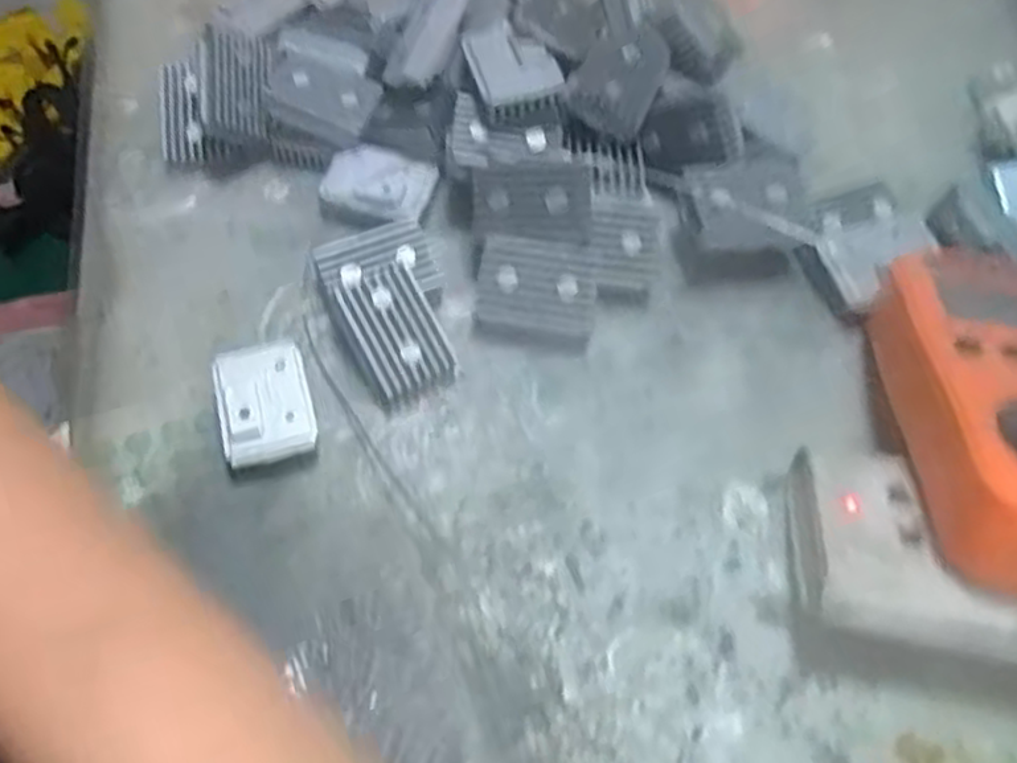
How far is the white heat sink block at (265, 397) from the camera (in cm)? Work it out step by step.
Edge pixels: (251, 347), (276, 464)
True size ≈ 4.4 cm
Apparent size = √((276 - 251)² + (464 - 347)²) = 120 px
Focal length ≈ 920 px
Distance = focal length · true size / apparent size = 920 · 4.4 / 120 = 33.7 cm
